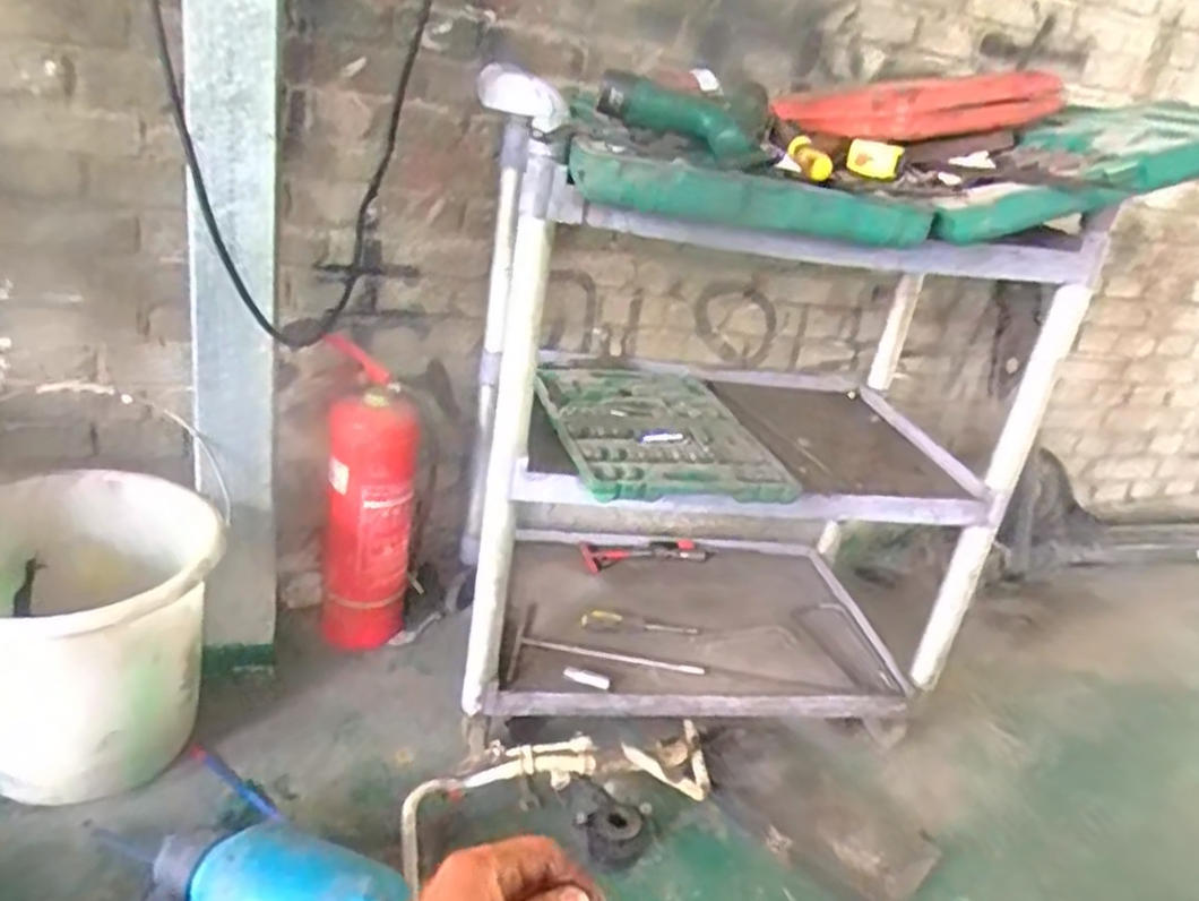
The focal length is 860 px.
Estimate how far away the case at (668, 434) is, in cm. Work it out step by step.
Opposite edges: (536, 371), (801, 491)
True size across the view ≈ 40.0 cm
Size in pixels = √((801 − 536)² + (491 − 371)²) = 291 px
Depth = focal length × true size ÷ size in pixels = 860 × 40.0 ÷ 291 = 118.2 cm
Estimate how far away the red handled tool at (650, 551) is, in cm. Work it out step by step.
Opposite edges: (582, 558), (711, 553)
True size across the view ≈ 23.0 cm
Size in pixels = √((711 − 582)² + (558 − 553)²) = 129 px
Depth = focal length × true size ÷ size in pixels = 860 × 23.0 ÷ 129 = 153.3 cm
